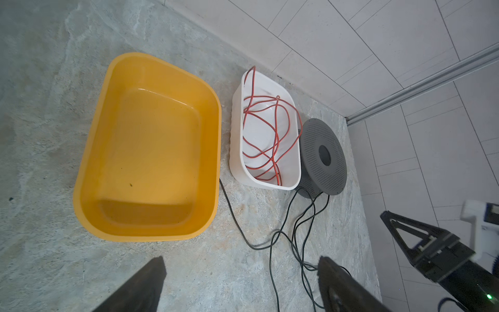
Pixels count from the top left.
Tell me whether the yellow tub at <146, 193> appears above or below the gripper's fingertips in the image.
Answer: Above.
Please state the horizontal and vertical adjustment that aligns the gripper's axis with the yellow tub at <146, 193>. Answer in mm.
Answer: Left by 142 mm; down by 67 mm.
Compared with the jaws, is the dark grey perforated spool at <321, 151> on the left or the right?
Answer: Right.
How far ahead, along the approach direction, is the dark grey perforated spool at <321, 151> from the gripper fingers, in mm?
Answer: Approx. 372 mm.
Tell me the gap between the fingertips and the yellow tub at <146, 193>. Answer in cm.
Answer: Approx. 22.5 cm.
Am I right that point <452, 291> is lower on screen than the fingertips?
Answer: Yes.
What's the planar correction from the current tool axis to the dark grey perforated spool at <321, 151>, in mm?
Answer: Right by 222 mm; down by 90 mm.
